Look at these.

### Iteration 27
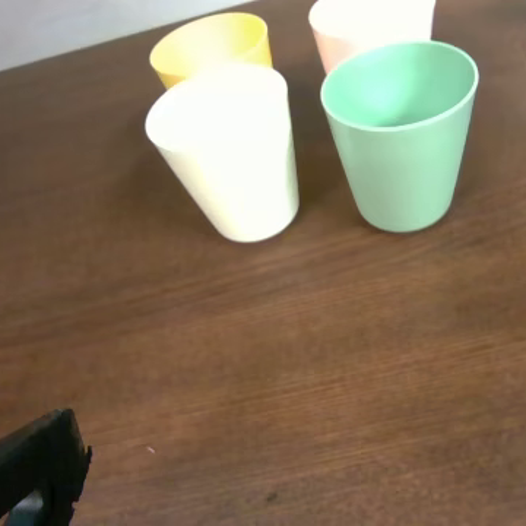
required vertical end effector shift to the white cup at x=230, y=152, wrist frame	Up by 0.7 in

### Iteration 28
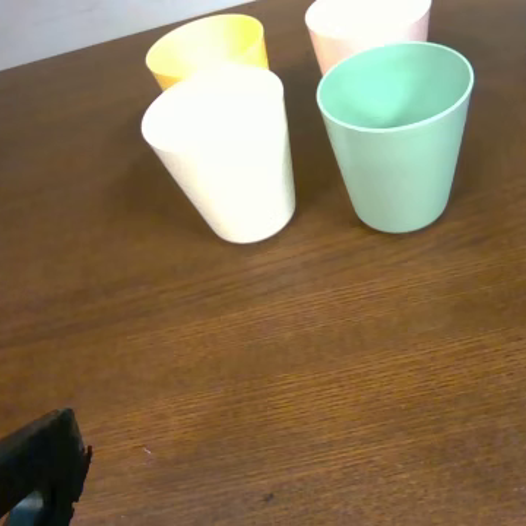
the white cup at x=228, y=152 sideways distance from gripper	Left by 1.7 in

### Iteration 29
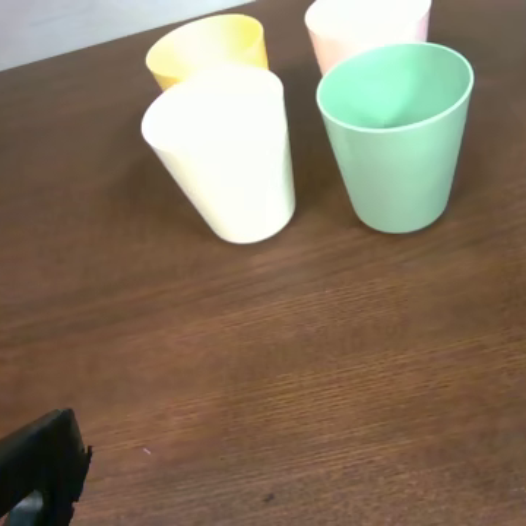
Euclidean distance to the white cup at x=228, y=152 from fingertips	6.7 in
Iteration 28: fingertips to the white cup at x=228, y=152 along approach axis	6.5 in

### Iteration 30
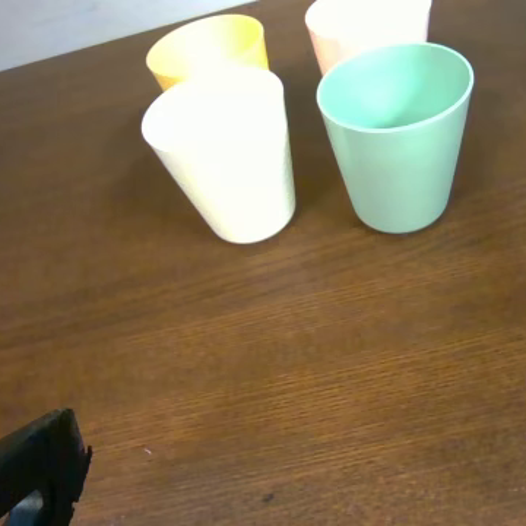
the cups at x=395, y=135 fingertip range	6.0 in

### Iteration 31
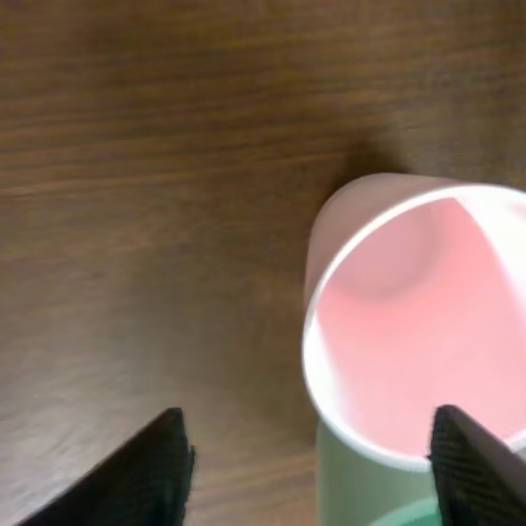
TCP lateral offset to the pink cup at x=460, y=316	Right by 2.0 in
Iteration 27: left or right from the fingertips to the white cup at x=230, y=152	Left
